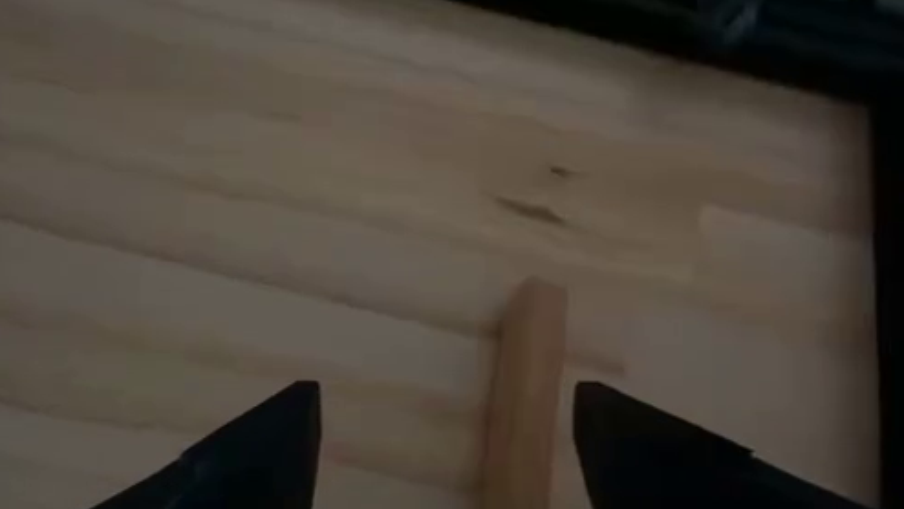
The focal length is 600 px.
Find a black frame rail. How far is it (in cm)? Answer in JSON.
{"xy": [903, 281], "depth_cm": 21.0}
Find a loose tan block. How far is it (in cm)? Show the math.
Location: (522, 409)
Edge pixels: (484, 407), (559, 415)
Apparent size = √((559 − 484)² + (415 − 407)²) = 75 px
Physical size ≈ 2.3 cm
Depth = focal length × physical size / apparent size = 600 × 2.3 / 75 = 18.4 cm
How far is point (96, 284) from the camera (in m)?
0.190
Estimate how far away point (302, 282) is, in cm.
19.6
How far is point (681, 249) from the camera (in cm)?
21.2
